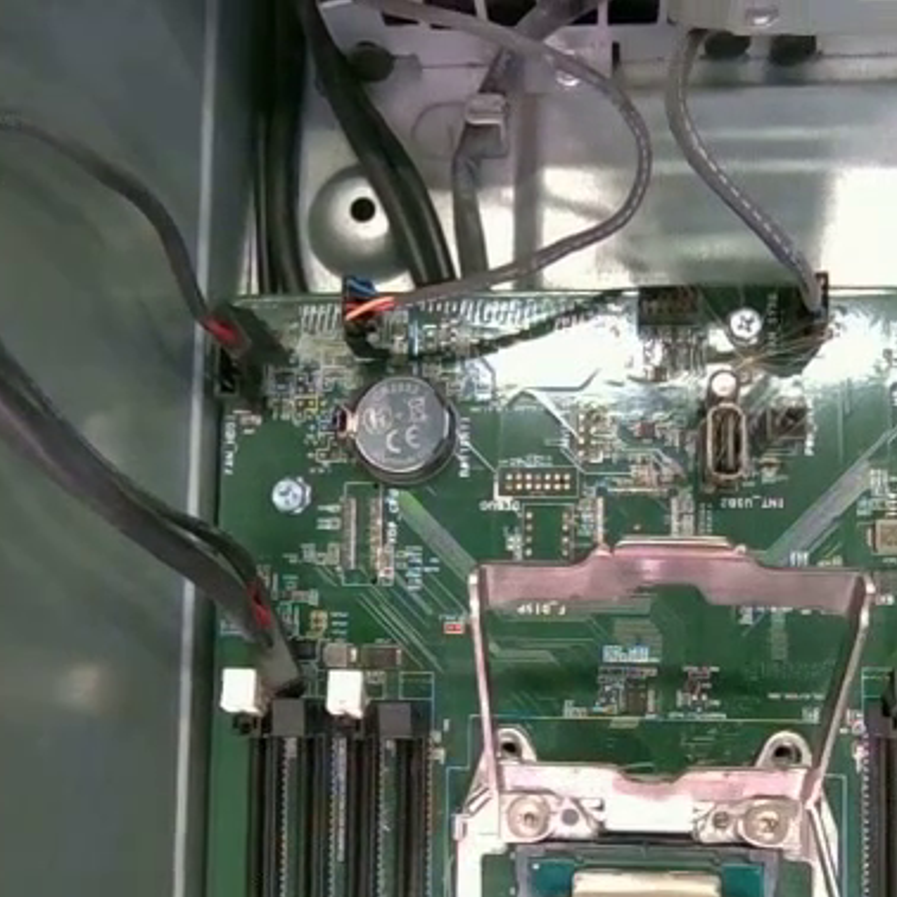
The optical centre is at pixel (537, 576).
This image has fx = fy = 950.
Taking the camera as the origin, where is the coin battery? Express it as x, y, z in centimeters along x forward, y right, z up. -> 19.2, -2.6, 3.1
